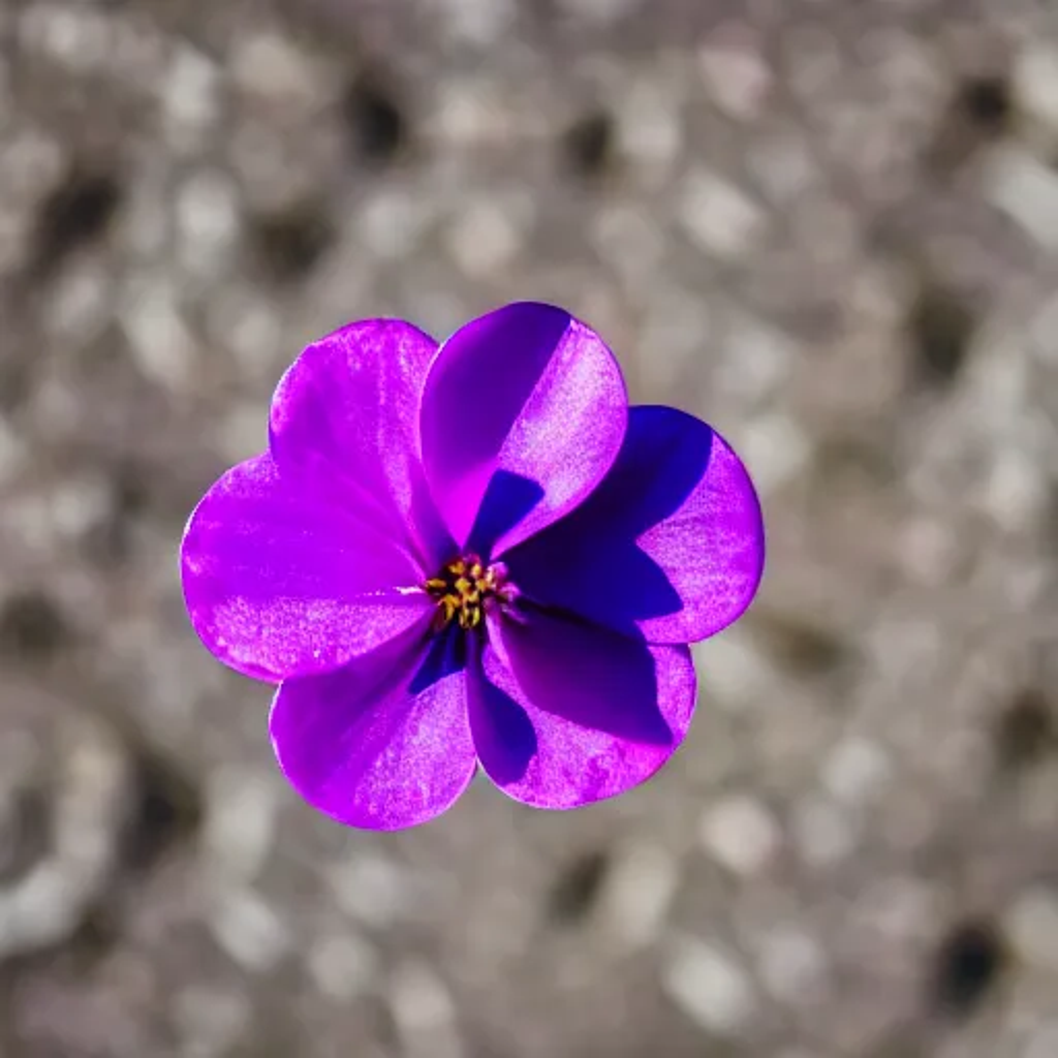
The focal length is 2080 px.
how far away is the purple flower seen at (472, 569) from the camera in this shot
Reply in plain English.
It's 0.102 meters away.
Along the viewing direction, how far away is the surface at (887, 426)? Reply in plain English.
The surface at (887, 426) sits about 0.178 meters away.
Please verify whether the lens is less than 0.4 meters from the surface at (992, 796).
Yep.
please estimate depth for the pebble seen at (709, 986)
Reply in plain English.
Around 0.180 meters.
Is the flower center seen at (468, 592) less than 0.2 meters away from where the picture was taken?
Yep.
